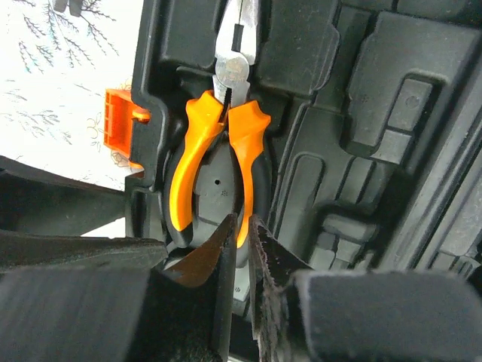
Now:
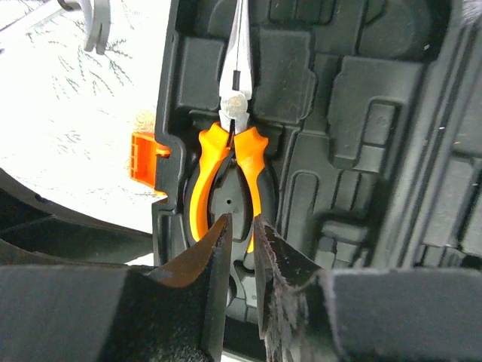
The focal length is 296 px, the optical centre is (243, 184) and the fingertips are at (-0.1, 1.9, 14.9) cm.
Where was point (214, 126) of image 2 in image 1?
[205, 95]
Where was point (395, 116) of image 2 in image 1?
[432, 97]
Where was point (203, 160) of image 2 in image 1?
[190, 135]
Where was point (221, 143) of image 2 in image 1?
[213, 117]
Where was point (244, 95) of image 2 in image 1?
[246, 59]
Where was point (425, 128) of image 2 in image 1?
[470, 116]
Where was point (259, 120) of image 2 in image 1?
[262, 87]
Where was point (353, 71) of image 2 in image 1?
[389, 32]
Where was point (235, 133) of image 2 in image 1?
[230, 105]
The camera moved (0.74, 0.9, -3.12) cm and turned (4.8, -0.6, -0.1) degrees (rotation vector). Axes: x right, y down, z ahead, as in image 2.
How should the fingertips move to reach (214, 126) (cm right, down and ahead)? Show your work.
In image 1: (205, 95)
Lens distortion: small
With the camera's turn undone = (205, 95) rotated by (-4.8, 0.6, 0.1) degrees = (209, 121)
Shift in x = 209 - 214 = -5 px, too small to triangulate
Depth ≈ 16.9 cm
Right of the camera = (x - centre x) * depth / focal length = (214 - 243) * 16.9 / 296 = -1.7 cm
Down from the camera = (y - centre y) * depth / focal length = (126 - 184) * 16.9 / 296 = -3.3 cm
From the fingertips = (right, down, depth) - fingertips = (-1.7, -3.3, 16.9) - (-0.1, 1.9, 14.9) = (-1.6, -5.2, 2.0) cm
If I closed now, would that point be between the fingertips? no
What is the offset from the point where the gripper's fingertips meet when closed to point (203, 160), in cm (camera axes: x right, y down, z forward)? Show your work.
In image 1: (190, 135)
Lens distortion: small
With the camera's turn undone = (190, 135) rotated by (-4.8, 0.6, 0.1) degrees = (194, 160)
Shift in x = 194 - 203 = -9 px, too small to triangulate
Depth ≈ 17.6 cm
Right of the camera = (x - centre x) * depth / focal length = (203 - 243) * 17.6 / 296 = -2.4 cm
Down from the camera = (y - centre y) * depth / focal length = (160 - 184) * 17.6 / 296 = -1.4 cm
From the fingertips = (right, down, depth) - fingertips = (-2.4, -1.4, 17.6) - (-0.1, 1.9, 14.9) = (-2.3, -3.3, 2.7) cm
If I closed now, would that point be between the fingertips? no
